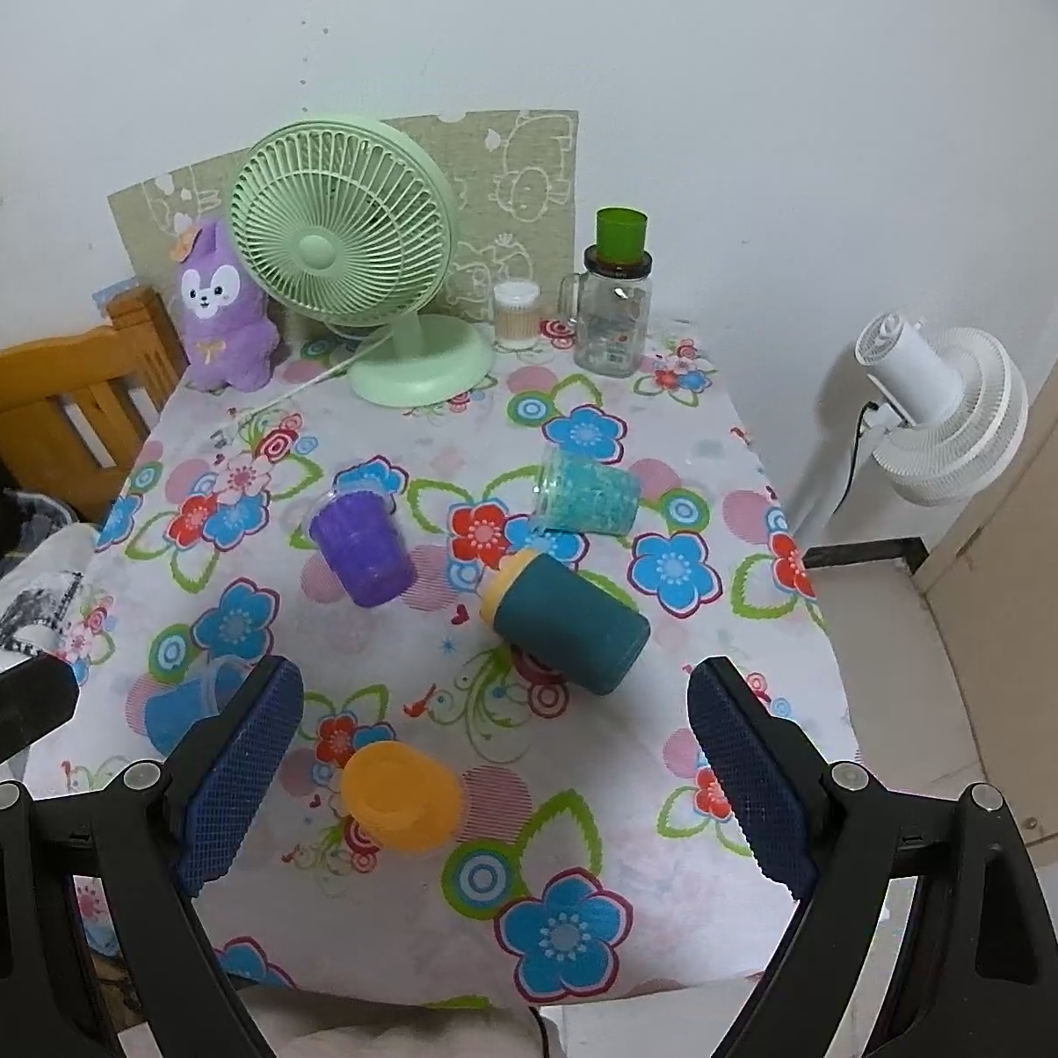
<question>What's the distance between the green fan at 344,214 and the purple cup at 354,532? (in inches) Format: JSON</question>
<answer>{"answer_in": 10}</answer>
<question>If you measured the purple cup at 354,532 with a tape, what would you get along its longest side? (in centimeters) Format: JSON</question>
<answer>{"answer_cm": 10}</answer>
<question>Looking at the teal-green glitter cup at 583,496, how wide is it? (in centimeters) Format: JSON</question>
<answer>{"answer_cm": 6}</answer>
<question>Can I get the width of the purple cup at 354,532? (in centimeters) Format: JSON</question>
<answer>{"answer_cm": 6}</answer>
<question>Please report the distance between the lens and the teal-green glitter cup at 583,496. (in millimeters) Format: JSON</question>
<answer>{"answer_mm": 419}</answer>
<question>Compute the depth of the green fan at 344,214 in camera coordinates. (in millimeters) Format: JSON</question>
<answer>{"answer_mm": 367}</answer>
